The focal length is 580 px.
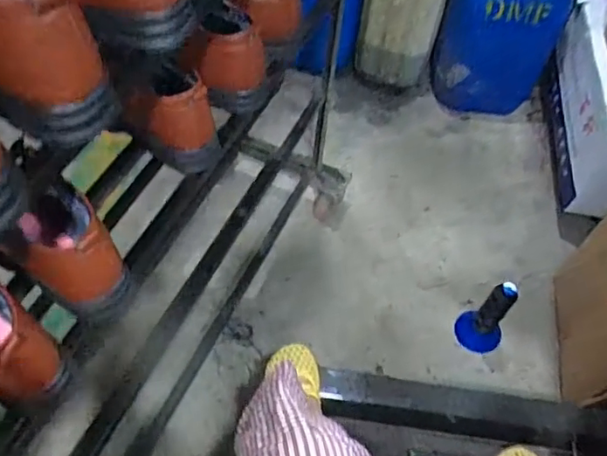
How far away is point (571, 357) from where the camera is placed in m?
1.232

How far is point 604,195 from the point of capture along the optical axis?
1334mm

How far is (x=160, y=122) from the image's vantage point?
0.751 metres

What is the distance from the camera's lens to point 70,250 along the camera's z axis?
1.878ft

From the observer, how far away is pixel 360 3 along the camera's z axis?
159.4cm

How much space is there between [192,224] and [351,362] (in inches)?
20.24

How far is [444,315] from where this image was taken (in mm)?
1329

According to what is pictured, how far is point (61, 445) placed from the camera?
1120 mm

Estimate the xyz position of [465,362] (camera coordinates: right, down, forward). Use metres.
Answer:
(0.358, 0.297, 1.271)

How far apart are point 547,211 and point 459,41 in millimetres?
507

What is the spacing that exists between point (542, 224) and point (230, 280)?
0.851m

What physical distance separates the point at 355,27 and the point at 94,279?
4.071 ft

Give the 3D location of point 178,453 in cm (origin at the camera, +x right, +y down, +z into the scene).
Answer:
(-24.7, 44.7, 110.9)

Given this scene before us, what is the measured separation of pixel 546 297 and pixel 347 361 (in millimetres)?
511

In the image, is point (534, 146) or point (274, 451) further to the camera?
point (534, 146)

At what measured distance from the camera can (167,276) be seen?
1408 mm

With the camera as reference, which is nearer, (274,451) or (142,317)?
(274,451)

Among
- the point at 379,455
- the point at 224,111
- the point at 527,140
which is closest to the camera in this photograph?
the point at 224,111

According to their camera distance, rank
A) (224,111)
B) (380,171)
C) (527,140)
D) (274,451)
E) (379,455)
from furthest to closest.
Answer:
1. (527,140)
2. (380,171)
3. (379,455)
4. (224,111)
5. (274,451)

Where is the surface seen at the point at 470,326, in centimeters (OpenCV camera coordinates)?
(37.9, 22.5, 131.7)

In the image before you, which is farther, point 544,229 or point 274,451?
point 544,229

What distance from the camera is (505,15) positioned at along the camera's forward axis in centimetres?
148.1

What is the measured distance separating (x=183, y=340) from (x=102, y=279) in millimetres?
678
